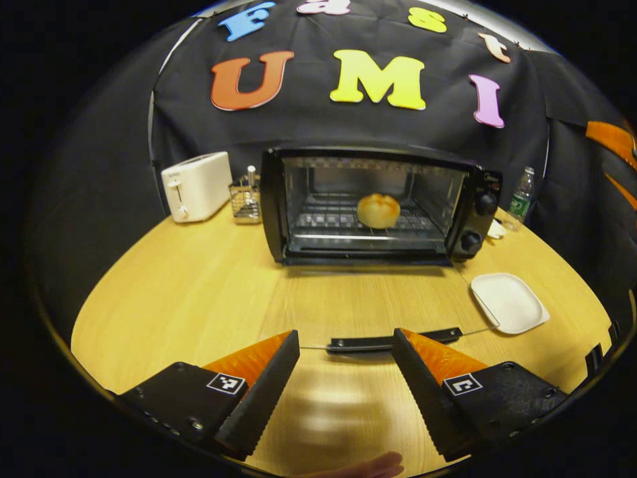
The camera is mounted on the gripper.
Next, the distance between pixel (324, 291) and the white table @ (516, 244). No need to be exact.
This image doesn't seem to have a white table in it.
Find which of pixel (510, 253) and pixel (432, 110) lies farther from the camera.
My answer is pixel (432, 110).
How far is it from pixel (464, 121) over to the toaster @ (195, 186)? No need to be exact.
About 859 millimetres, straight-line.
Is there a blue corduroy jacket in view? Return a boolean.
false
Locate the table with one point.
(194, 299)
